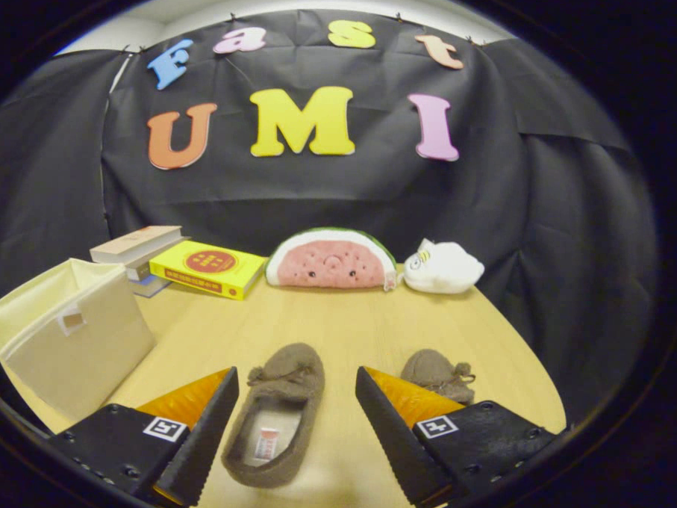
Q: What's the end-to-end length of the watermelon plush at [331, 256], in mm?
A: I'd put the watermelon plush at [331, 256] at 287mm.
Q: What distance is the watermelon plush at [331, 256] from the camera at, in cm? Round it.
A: About 52cm from the camera.
